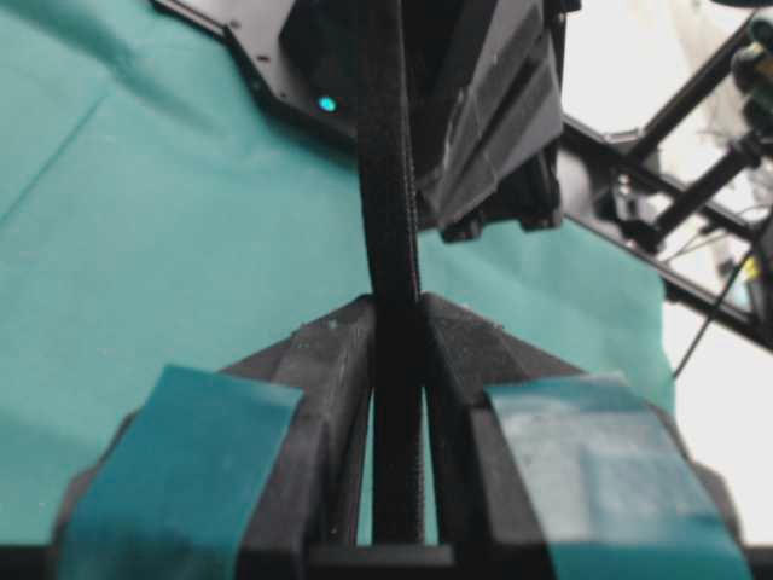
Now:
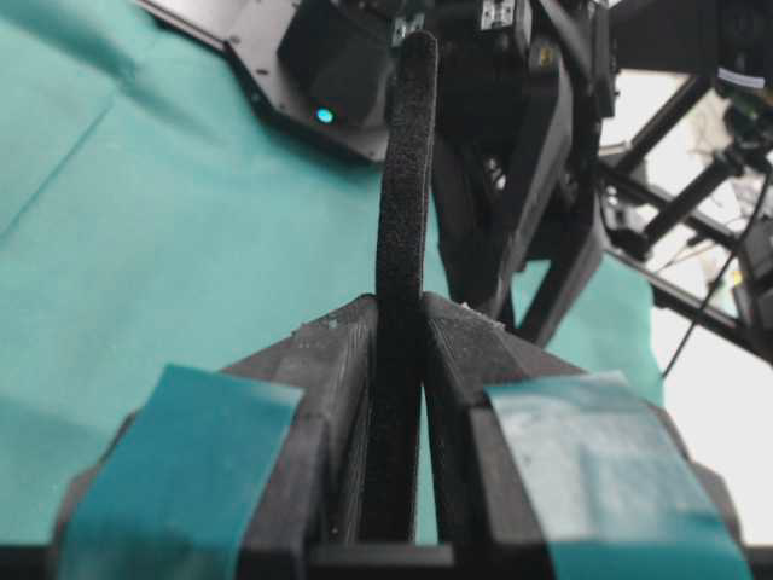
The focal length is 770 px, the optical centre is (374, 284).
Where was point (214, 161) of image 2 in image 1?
[213, 153]
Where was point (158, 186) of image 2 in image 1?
[154, 180]
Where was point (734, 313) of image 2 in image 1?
[748, 308]
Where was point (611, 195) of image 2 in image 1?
[623, 184]
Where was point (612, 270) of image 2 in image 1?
[623, 263]
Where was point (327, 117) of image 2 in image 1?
[330, 106]
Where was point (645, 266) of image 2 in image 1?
[657, 259]
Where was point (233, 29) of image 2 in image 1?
[233, 13]
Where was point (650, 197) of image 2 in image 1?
[662, 186]
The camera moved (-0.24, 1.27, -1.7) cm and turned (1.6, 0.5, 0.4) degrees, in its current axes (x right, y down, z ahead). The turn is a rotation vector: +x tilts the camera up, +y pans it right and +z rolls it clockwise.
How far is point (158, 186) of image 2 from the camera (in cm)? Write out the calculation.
Same point in image 1: (154, 180)
Lens distortion: small
Corrected for the turn = (154, 180) rotated by (-1.6, -0.5, -0.4) degrees = (147, 203)
Parallax in y = 203 - 186 = 17 px
Pixels from centre = 203 - 284 = -81 px
Depth = (focal length · move down - pixels from centre · move ahead) / parallax = (770 · 1.27 - (-81) · (-1.7)) / 17 = (977.9 - 137.7) / 17 = 840.2 / 17 = 49.4 cm
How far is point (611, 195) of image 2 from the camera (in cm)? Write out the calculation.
Same point in image 1: (623, 184)
Lens distortion: small
Corrected for the turn = (623, 184) rotated by (-1.6, -0.5, -0.4) degrees = (614, 204)
Parallax in y = 204 - 195 = 9 px, too small to triangulate
Estimated depth ≈ 85.8 cm
